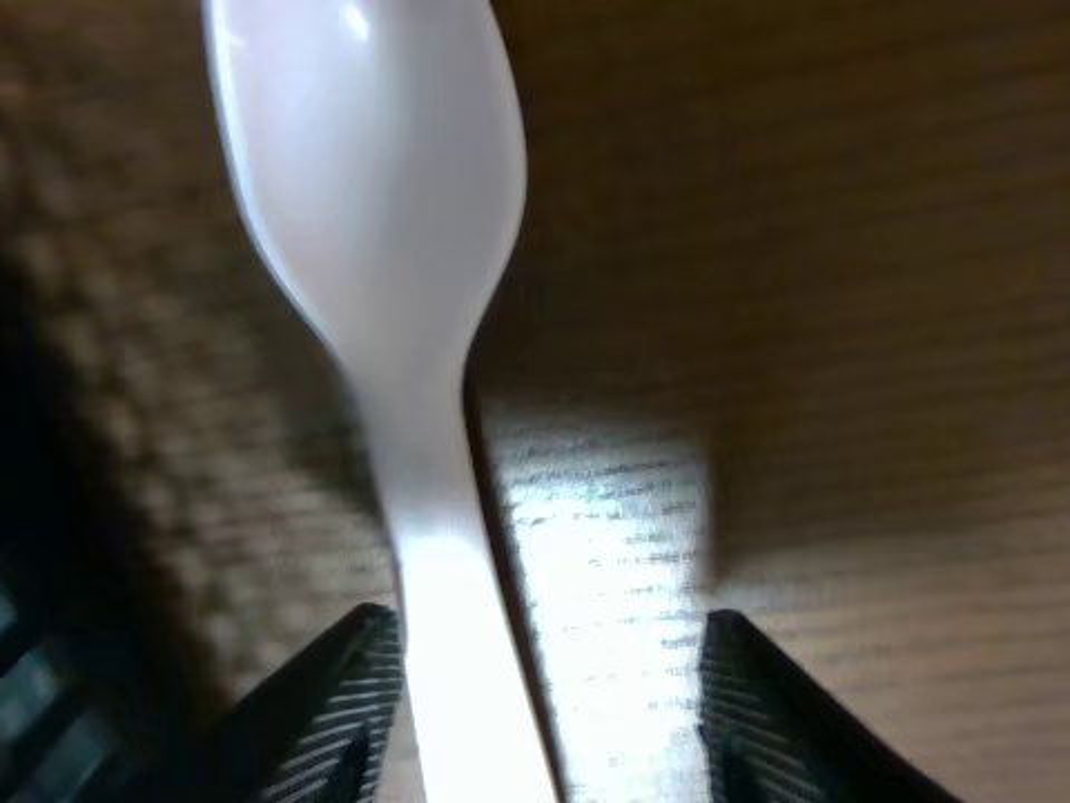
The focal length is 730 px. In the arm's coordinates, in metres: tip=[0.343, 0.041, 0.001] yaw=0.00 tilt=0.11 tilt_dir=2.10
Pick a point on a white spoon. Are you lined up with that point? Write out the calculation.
White spoon: at (366, 101)
Where the gripper would land: (550, 600)
Offset right in the picture ≈ -0.022 m
Offset up in the picture ≈ 0.069 m
Picture right, in the arm's axes = (cos(yaw), sin(yaw)) = (cos(0.00), sin(0.00)) = (1.000, 0.000)
Picture up, in the arm's axes = (-sin(yaw), cos(yaw)) = (0.000, 1.000)
Move = offset right × picture right + offset up × picture up = -0.022 × (1.000, 0.000) + 0.069 × (0.000, 1.000) = (-0.022, 0.069) m
Target = tip + move = (0.343, 0.041) + (-0.022, 0.069) = (0.321, 0.110) m
Distance to move = √((-0.022)² + 0.069²) = 0.072 m
Lined up (within 0.02 m)? 0.072 ≥ 0.02, so no
